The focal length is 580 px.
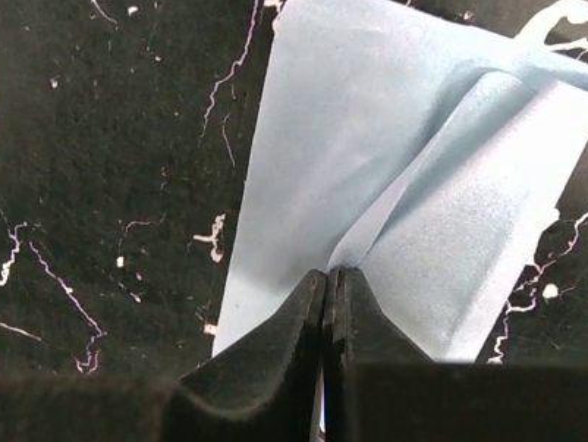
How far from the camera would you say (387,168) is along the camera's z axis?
137 mm

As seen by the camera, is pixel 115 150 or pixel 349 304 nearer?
pixel 349 304

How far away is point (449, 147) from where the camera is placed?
0.130m

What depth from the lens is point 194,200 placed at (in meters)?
0.155

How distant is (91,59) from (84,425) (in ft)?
0.403

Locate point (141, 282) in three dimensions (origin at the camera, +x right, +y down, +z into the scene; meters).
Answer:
(-0.044, 0.018, 0.175)

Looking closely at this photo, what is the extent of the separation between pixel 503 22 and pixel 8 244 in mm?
149

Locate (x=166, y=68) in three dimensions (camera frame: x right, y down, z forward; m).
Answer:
(-0.029, -0.035, 0.137)

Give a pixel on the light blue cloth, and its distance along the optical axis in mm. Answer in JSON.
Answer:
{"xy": [403, 179], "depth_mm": 136}

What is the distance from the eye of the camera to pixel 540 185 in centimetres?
12.9

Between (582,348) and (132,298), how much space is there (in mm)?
132

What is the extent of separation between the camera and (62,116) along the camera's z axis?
150 mm

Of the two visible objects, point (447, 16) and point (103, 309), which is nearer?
point (447, 16)

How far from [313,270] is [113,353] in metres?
0.086

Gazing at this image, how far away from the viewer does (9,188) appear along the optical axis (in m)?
0.166

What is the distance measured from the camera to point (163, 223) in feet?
0.530

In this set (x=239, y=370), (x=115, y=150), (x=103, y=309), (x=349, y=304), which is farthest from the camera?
(x=103, y=309)

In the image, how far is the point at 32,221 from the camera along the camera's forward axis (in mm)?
171
